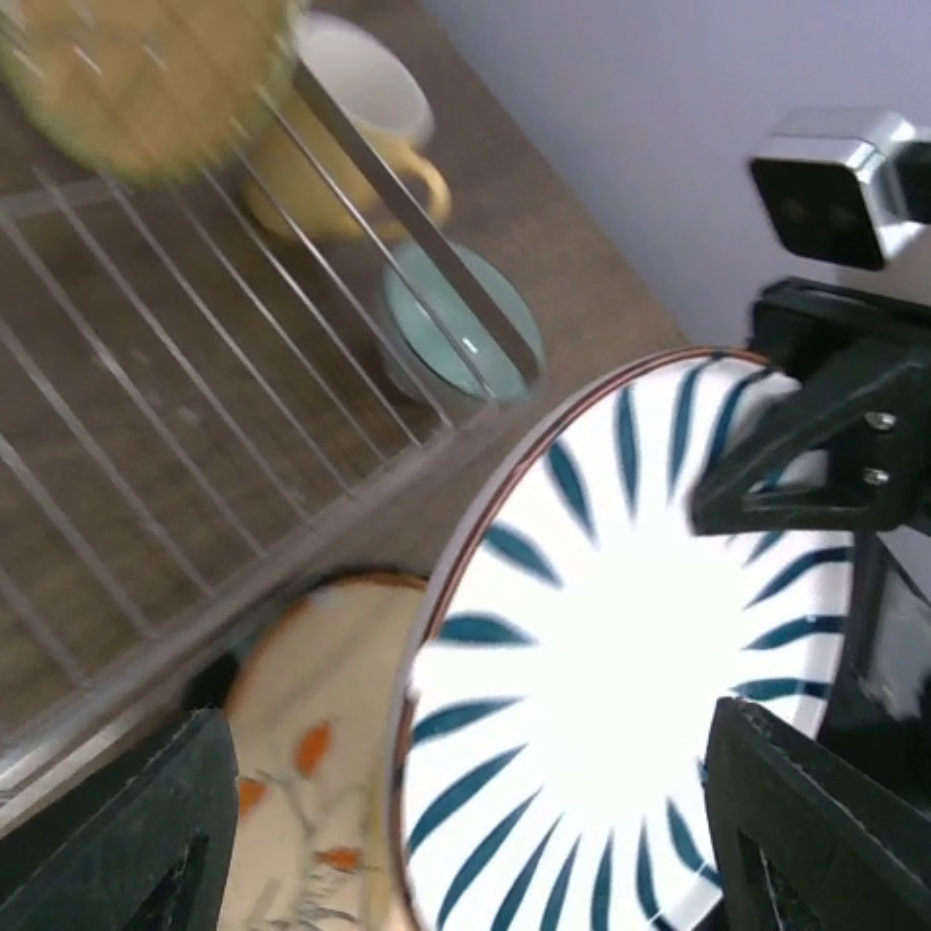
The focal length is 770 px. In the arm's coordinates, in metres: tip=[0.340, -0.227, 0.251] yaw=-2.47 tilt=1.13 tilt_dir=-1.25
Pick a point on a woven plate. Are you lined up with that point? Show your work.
Woven plate: at (149, 88)
Going straight down, the gripper lands at: (63, 899)
Offset right in the image ~ -0.063 m, ignoring height (the point only appears right of the landing spot because of the viewpoint)
Offset up in the image ~ 0.317 m
Image right, in the arm's axes = (cos(yaw), sin(yaw)) = (cos(-2.47), sin(-2.47)) = (-0.783, -0.622)
Image up, in the arm's axes = (-sin(yaw), cos(yaw)) = (0.622, -0.783)
Move = offset right * image right + offset up * image up = -0.063 * (-0.783, -0.622) + 0.317 * (0.622, -0.783) = (0.247, -0.209) m
New position = tip + move = (0.340, -0.227) + (0.247, -0.209) = (0.587, -0.436) m
Distance to move = sqrt(0.247**2 + (-0.209)**2) = 0.324 m
Lined up (within 0.02 m)? 0.324 >= 0.02, so no
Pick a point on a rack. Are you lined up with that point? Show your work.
Rack: at (118, 408)
Going straight down, the gripper lands at: (63, 899)
Offset right in the image ~ -0.029 m, ignoring height (the point only appears right of the landing spot because of the viewpoint)
Offset up in the image ~ 0.198 m
Image right, in the arm's axes = (cos(yaw), sin(yaw)) = (cos(-2.47), sin(-2.47)) = (-0.783, -0.622)
Image up, in the arm's axes = (-sin(yaw), cos(yaw)) = (0.622, -0.783)
Move = offset right * image right + offset up * image up = -0.029 * (-0.783, -0.622) + 0.198 * (0.622, -0.783) = (0.146, -0.137) m
New position = tip + move = (0.340, -0.227) + (0.146, -0.137) = (0.486, -0.364) m
Distance to move = sqrt(0.146**2 + (-0.137)**2) = 0.200 m
Lined up (within 0.02 m)? 0.200 >= 0.02, so no
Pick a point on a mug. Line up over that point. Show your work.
Mug: at (373, 88)
Going straight down, the gripper lands at: (63, 899)
Offset right in the image ~ 0.042 m
Offset up in the image ~ 0.409 m
Image right, in the arm's axes = (cos(yaw), sin(yaw)) = (cos(-2.47), sin(-2.47)) = (-0.783, -0.622)
Image up, in the arm's axes = (-sin(yaw), cos(yaw)) = (0.622, -0.783)
Move = offset right * image right + offset up * image up = 0.042 * (-0.783, -0.622) + 0.409 * (0.622, -0.783) = (0.222, -0.346) m
New position = tip + move = (0.340, -0.227) + (0.222, -0.346) = (0.562, -0.573) m
Distance to move = sqrt(0.222**2 + (-0.346)**2) = 0.411 m
Lined up before moving (within 0.02 m)? 0.411 >= 0.02, so no
